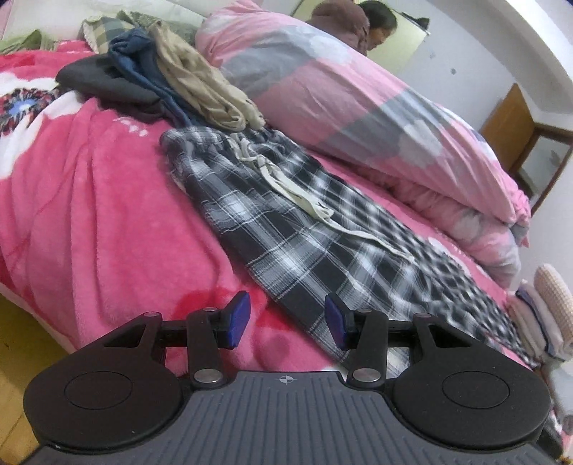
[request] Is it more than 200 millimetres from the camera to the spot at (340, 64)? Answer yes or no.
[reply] yes
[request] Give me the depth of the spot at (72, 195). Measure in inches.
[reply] 6.1
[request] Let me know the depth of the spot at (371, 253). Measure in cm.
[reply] 32.8
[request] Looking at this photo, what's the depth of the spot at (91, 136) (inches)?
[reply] 8.0
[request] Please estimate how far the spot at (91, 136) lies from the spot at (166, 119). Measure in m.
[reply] 0.150
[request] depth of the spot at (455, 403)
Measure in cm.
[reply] 4.5
